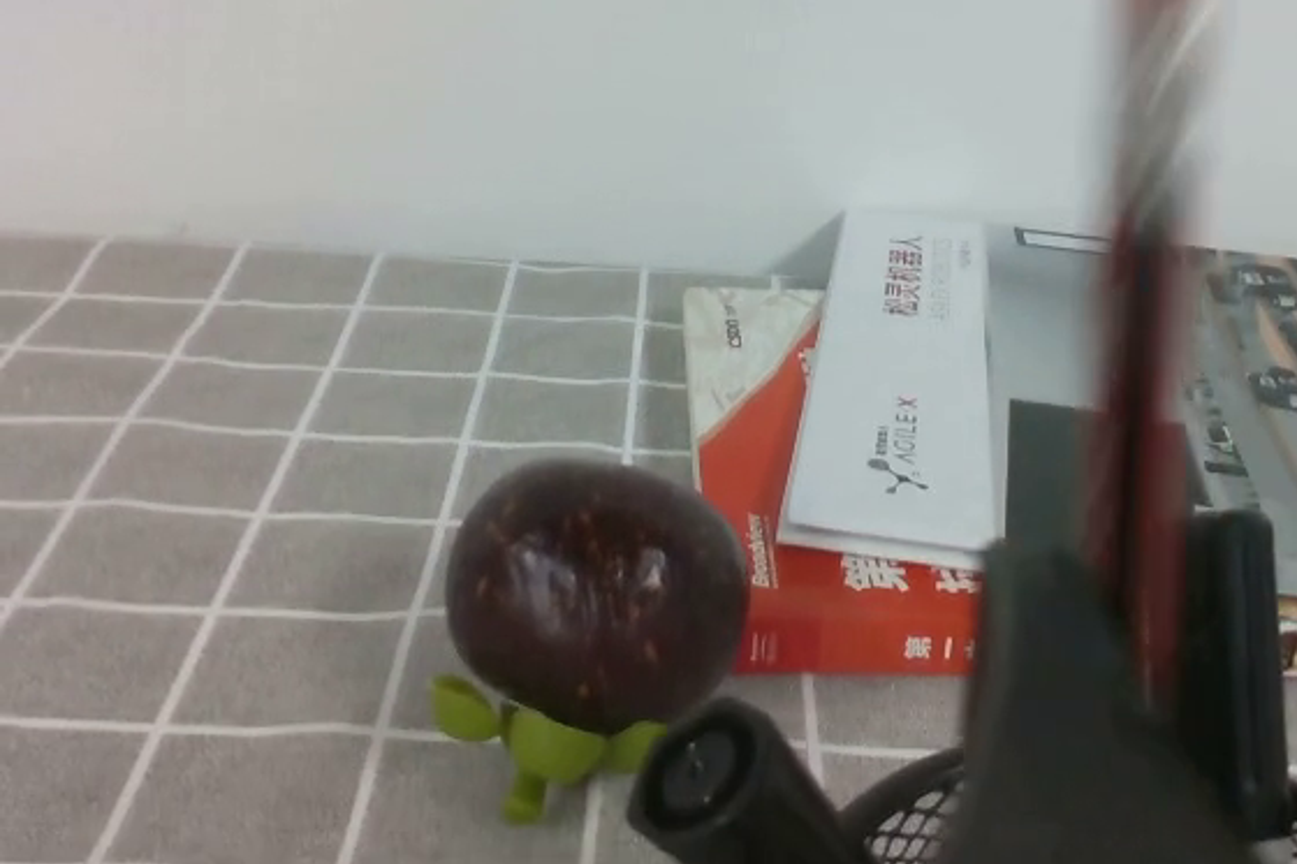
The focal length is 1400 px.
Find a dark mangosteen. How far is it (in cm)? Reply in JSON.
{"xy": [596, 589], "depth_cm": 30.0}
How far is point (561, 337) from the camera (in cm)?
50.3
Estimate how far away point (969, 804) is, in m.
0.068
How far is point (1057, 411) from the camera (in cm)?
41.9
